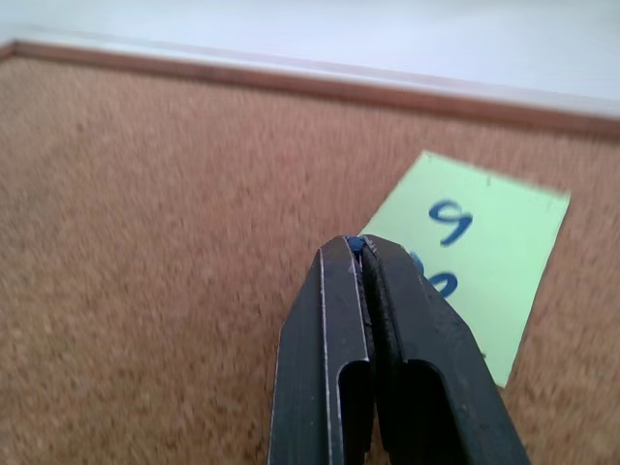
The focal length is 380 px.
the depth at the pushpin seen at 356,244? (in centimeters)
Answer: 9.8 centimeters
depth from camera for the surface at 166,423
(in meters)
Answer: 0.088 meters
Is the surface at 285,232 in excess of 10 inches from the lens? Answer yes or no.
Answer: No
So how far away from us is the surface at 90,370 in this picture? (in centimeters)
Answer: 9.8 centimeters
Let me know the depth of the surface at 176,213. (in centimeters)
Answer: 13.8 centimeters
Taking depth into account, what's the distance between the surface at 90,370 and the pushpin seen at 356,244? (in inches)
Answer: 3.0 inches
